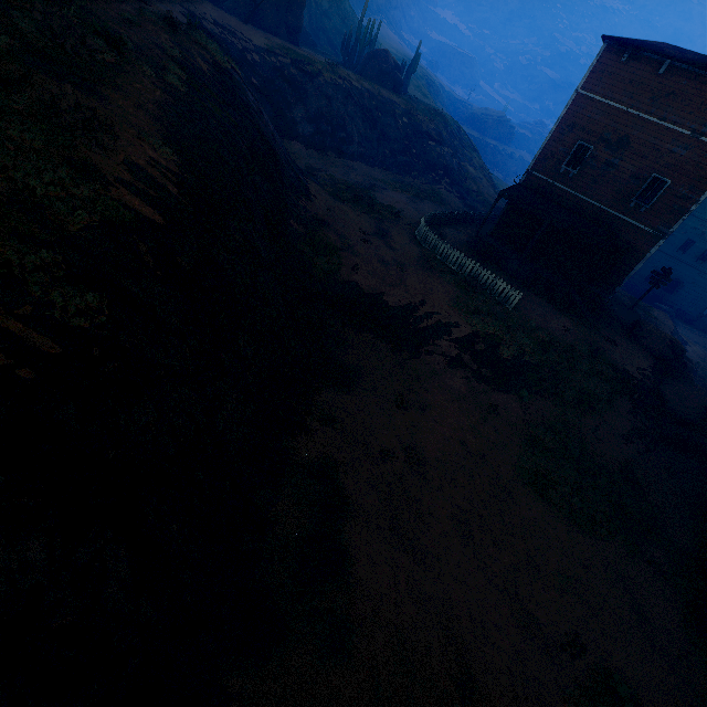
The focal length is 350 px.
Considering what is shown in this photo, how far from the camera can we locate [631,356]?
18406 mm

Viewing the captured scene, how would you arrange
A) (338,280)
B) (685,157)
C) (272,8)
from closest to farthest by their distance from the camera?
(338,280) → (685,157) → (272,8)

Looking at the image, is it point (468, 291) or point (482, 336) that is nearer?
point (482, 336)

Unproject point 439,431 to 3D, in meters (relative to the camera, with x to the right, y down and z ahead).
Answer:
(3.01, 2.74, 12.45)

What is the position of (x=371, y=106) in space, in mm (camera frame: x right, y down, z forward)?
(1702, -23048, 33000)

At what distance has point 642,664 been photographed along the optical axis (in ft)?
28.7

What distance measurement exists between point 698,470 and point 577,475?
9.04 metres

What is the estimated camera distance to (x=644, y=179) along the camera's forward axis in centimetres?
1777

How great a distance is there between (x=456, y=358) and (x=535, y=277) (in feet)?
30.9

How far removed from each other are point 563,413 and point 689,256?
3683 centimetres

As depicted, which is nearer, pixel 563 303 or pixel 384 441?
pixel 384 441

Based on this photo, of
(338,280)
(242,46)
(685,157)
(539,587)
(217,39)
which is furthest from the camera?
(242,46)

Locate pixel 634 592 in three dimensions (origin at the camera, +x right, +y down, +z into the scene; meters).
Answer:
(8.15, 6.93, 10.25)

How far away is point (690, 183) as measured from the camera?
16812 mm

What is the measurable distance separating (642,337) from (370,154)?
84.1 ft

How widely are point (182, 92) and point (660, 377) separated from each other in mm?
24984

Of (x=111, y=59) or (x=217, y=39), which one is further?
(x=217, y=39)

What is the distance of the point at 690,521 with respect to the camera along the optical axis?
44.9 ft

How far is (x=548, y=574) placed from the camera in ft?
31.9

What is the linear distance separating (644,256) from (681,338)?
18.6 metres

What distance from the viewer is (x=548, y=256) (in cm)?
2141

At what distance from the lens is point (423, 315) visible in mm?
15562

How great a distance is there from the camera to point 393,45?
69812 mm
